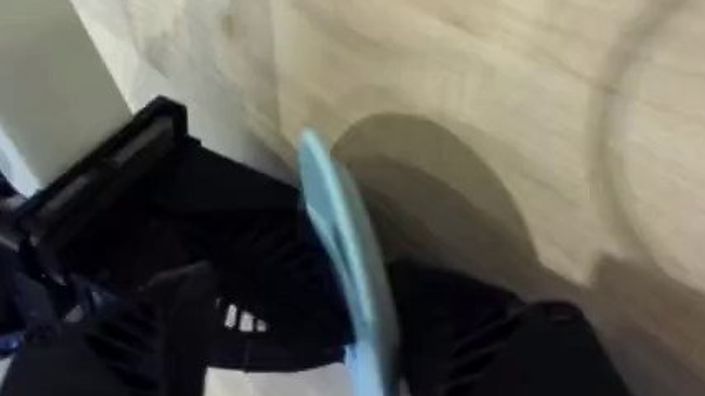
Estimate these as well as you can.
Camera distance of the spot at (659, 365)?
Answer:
6.4 in.
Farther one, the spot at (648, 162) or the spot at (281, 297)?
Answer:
The spot at (281, 297) is the farther one.
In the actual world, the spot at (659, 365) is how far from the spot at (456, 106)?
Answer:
Straight line: 3.6 in.
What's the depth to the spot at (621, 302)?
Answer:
Around 6.5 in.
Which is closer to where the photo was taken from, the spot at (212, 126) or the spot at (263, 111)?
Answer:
The spot at (263, 111) sits closer.
